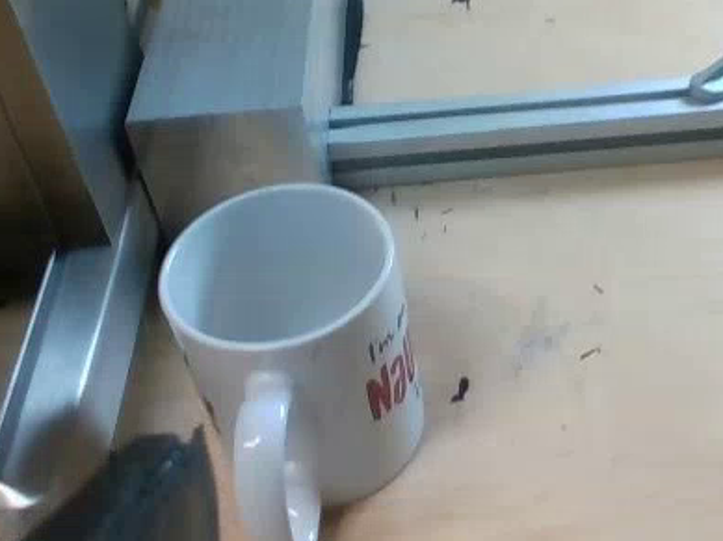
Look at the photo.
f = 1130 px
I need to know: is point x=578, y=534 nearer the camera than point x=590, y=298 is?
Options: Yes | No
Yes
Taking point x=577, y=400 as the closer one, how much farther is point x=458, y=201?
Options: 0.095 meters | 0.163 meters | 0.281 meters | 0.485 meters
0.095 meters
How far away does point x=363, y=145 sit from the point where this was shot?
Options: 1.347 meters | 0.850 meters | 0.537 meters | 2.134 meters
0.537 meters
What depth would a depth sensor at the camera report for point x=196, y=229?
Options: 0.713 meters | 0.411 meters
0.411 meters
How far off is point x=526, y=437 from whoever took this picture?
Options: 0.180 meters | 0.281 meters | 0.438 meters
0.438 meters
